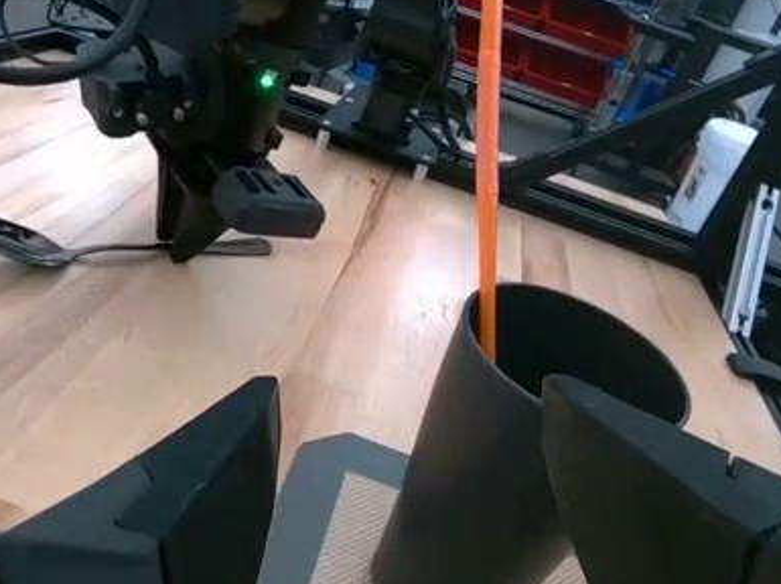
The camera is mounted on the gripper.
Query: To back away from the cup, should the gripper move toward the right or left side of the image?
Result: Left
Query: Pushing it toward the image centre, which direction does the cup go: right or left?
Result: Left
